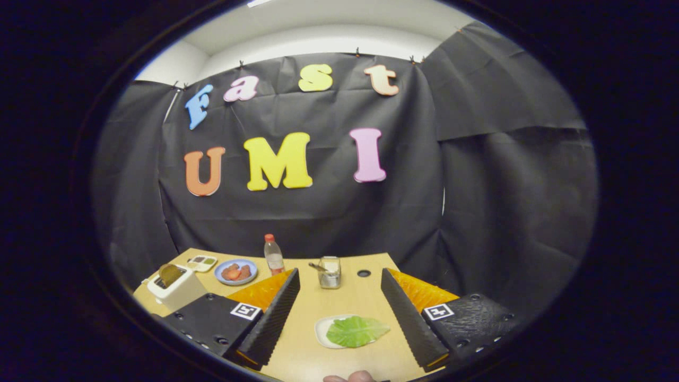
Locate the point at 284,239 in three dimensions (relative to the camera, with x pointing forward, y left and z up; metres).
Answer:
(0.839, 0.321, -0.276)

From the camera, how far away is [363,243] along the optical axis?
2.978 feet

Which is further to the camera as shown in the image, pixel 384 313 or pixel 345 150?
pixel 345 150

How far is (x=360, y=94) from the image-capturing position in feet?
2.565

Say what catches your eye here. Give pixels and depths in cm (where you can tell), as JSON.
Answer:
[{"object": "browned bread slice", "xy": [170, 274]}, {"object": "glass jar", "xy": [329, 271]}, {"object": "small white tray", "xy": [321, 330]}, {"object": "red cap", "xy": [269, 237], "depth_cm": 51.8}, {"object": "green lettuce leaf", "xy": [357, 331]}, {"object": "small compartment tray", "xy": [201, 262]}]

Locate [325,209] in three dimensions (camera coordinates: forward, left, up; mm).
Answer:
(853, 96, -90)

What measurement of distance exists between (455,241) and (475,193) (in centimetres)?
29.6

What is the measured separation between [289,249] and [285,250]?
29 mm

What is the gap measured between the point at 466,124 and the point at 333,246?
38.80 inches

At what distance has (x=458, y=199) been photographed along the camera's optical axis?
0.709 meters

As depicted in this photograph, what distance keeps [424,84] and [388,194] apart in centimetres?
82.5

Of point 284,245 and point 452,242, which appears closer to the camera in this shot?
point 452,242

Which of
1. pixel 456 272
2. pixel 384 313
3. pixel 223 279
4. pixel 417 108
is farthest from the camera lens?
pixel 417 108

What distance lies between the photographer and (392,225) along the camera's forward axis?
895 mm

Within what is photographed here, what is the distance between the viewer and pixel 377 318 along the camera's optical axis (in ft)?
1.133

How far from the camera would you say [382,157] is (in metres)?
0.831

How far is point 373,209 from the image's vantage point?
88.9cm

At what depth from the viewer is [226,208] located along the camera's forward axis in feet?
2.570
